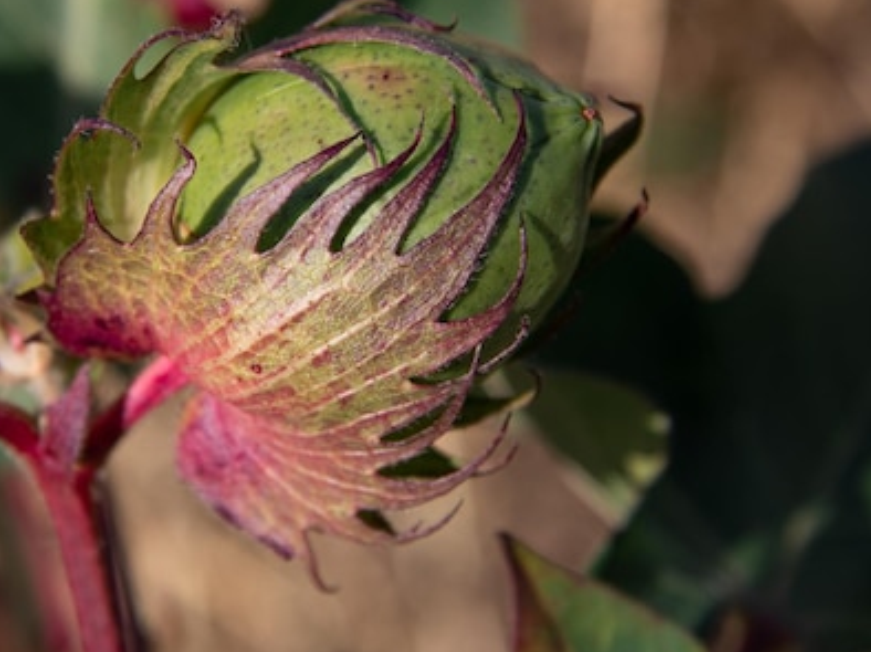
Query: Depth to the purple-tinged stem located at [131, 407], please. Use m.
Result: 0.208 m
Query: Along the camera's optical axis, how much farther is the green leaf located at [602, 438] than the surface at [290, 261] in m?
Result: 0.052 m
Query: how far away is the surface at [18, 352] from the camera in this shot
Use m.
Result: 0.214 m
Query: how far between the green leaf located at [602, 438] and the purple-tinged stem located at [131, 407]
Use m.
Result: 0.054 m
Query: Find the distance between the surface at [841, 425] and the surface at [480, 186]. Use m.
Result: 0.099 m
Query: Distance of the surface at [18, 352] relative to the surface at [290, 261] in m?
Result: 0.031 m
Query: Seen from the camera, which is farther off, the surface at [841, 425] or the surface at [480, 186]?
Result: the surface at [841, 425]
